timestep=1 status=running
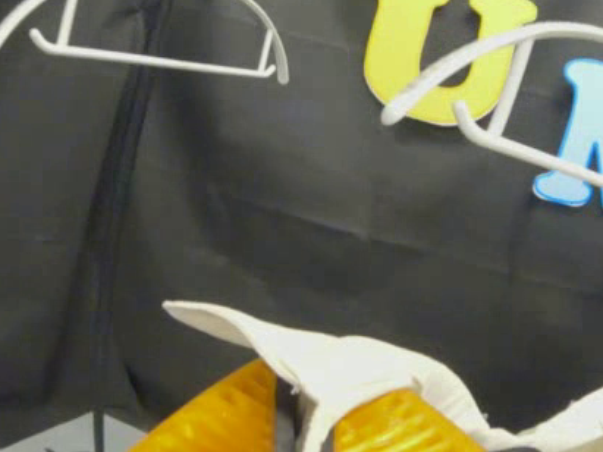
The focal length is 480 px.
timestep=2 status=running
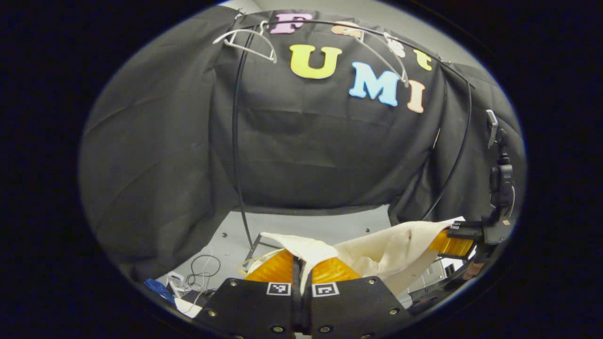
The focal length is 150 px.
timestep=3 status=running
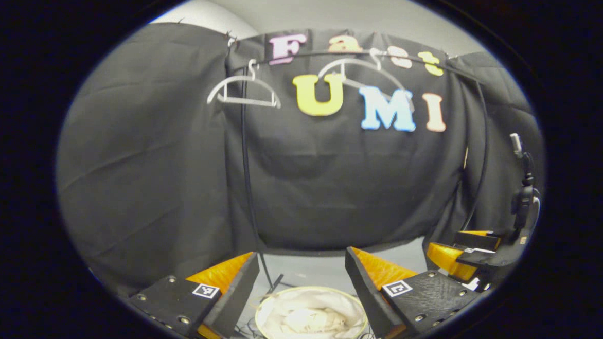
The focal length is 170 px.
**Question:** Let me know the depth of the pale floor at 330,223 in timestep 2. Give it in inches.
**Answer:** 49.7

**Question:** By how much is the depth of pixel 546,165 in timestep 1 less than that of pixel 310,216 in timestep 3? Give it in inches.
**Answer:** 35.0

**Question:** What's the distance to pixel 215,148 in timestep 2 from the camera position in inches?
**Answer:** 38.1

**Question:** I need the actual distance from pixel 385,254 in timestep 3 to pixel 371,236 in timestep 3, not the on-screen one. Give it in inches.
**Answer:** 11.3

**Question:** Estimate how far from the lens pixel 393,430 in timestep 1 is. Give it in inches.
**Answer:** 4.2

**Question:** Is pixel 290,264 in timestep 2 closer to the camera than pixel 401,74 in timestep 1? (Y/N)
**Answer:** Y.

